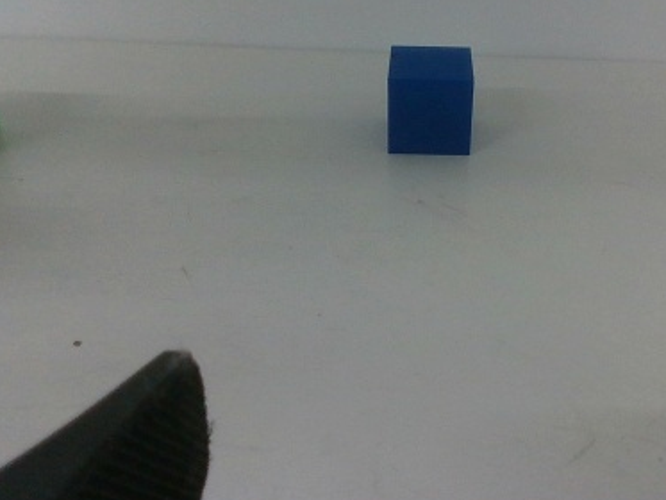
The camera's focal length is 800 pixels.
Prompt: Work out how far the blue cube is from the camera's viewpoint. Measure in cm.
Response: 47.2 centimeters

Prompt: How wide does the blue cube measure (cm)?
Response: 4.9 centimeters

